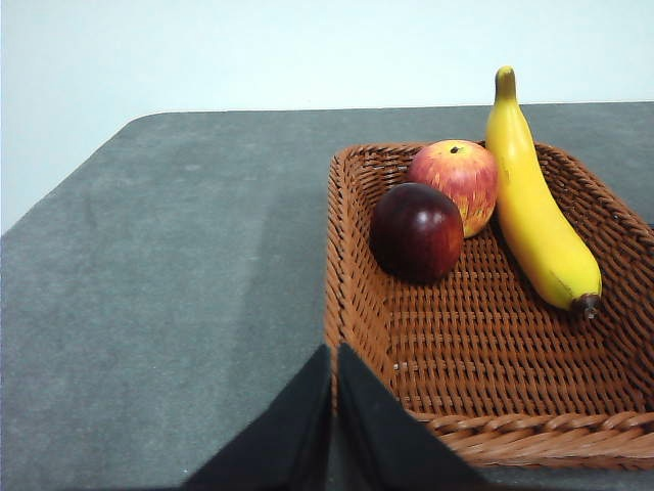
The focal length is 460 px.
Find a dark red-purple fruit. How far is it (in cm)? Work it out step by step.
Location: (416, 225)
Edges: (411, 281), (423, 184)
Apparent size = √((423 − 411)² + (281 − 184)²) = 98 px
Real size ≈ 6.6 cm
Depth = focal length × real size ÷ apparent size = 460 × 6.6 ÷ 98 = 31.0 cm
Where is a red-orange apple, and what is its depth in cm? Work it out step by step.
Location: (460, 168)
Edges: (428, 145), (493, 209)
Apparent size = √((493 − 428)² + (209 − 145)²) = 91 px
Real size ≈ 6.8 cm
Depth = focal length × real size ÷ apparent size = 460 × 6.8 ÷ 91 = 34.4 cm
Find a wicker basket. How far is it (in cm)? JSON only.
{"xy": [521, 383], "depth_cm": 25.4}
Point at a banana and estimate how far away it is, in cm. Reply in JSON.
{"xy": [553, 255], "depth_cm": 29.0}
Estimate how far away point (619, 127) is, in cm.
61.1
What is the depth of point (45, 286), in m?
0.339
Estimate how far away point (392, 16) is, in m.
0.634
